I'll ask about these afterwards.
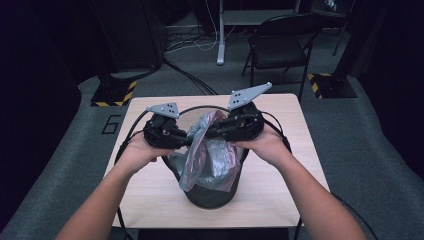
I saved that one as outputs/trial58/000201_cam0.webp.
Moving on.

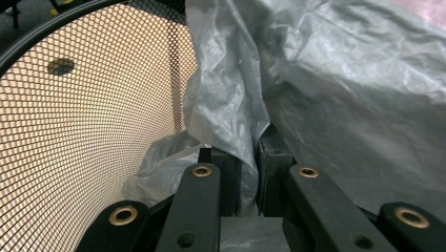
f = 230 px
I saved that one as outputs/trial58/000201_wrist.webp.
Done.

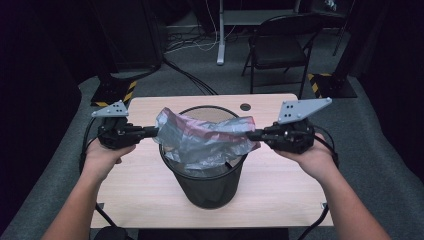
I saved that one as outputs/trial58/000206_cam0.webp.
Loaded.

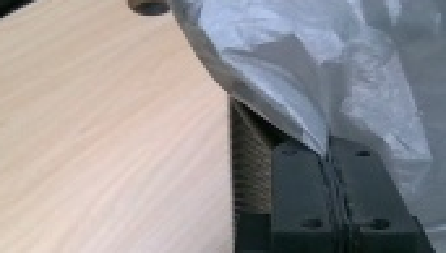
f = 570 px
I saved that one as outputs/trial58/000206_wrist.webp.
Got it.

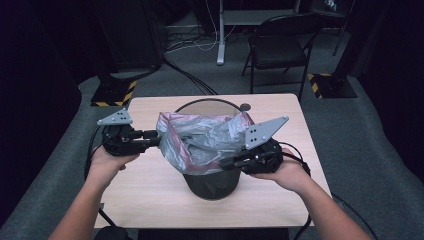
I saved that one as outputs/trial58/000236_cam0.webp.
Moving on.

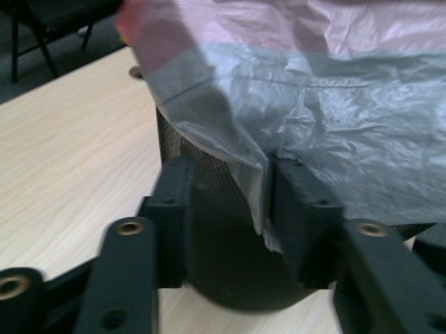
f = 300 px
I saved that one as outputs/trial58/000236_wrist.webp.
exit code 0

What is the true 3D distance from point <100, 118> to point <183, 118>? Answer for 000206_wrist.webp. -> 0.07 m
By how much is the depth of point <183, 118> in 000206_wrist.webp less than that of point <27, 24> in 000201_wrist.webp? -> 0.86 m
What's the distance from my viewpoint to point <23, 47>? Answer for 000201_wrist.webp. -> 0.11 m
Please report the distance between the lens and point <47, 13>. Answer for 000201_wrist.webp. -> 1.44 m
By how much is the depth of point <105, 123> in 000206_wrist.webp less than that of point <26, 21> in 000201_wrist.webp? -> 0.88 m
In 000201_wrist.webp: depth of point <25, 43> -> 0.12 m
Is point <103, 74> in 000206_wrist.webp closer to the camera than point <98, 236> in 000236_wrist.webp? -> No
